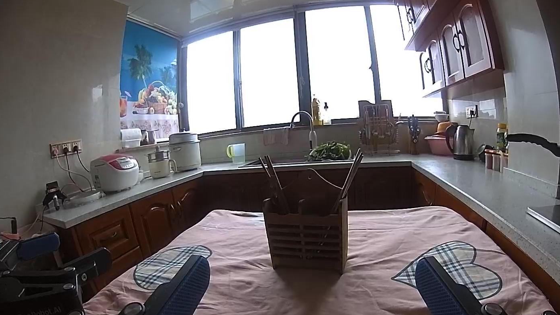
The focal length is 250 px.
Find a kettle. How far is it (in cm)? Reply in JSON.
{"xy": [462, 149], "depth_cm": 134.0}
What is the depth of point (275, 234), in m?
0.452
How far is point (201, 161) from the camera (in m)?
2.271
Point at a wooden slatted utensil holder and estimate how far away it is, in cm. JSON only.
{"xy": [302, 240], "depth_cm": 43.8}
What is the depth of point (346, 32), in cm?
199.9
